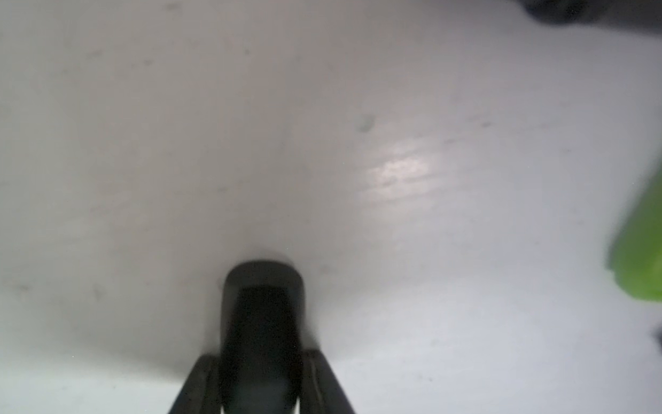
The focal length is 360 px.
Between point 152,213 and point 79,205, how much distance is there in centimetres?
1.4

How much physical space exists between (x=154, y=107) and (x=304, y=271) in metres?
0.045

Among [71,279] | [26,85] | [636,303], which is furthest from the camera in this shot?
[636,303]

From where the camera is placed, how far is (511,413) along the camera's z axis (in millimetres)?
120

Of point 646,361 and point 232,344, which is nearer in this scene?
point 232,344

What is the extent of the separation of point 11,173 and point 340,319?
2.99 inches

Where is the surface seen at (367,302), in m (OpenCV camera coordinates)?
(0.007, 0.020, 0.089)

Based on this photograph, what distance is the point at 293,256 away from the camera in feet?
0.259

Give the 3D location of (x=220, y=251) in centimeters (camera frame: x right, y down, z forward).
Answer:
(-2.4, 0.9, 7.5)

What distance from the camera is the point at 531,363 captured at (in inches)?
4.24

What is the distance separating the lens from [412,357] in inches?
3.99

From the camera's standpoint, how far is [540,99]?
0.066 meters

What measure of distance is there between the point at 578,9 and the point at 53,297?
10.9 cm

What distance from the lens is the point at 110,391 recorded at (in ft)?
0.311

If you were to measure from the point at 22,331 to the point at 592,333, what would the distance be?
139 mm

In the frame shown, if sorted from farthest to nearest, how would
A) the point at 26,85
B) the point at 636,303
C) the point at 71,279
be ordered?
1. the point at 636,303
2. the point at 71,279
3. the point at 26,85

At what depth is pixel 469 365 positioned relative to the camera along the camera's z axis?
10.5 cm

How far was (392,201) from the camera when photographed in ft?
0.245

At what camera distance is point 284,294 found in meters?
0.077

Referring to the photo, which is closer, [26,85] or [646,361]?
[26,85]

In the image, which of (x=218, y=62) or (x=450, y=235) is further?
(x=450, y=235)

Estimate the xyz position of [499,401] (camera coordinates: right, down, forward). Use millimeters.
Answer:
(45, 50, 116)

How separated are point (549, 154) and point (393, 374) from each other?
0.064 m
